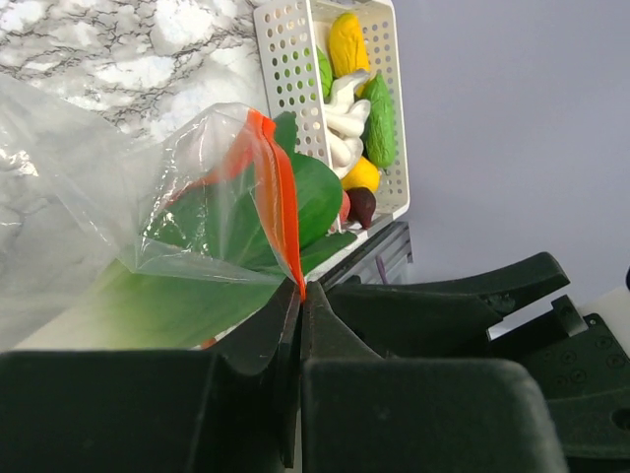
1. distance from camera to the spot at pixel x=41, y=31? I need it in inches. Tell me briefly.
It's 10.7 inches away.
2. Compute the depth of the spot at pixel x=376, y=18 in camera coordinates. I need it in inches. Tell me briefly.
Somewhere near 20.6 inches.
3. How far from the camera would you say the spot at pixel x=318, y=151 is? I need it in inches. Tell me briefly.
About 17.0 inches from the camera.
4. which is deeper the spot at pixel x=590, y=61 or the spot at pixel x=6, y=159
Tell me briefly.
The spot at pixel x=590, y=61 is the farther one.
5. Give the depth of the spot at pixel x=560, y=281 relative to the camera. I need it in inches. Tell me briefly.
I'd say 7.3 inches.
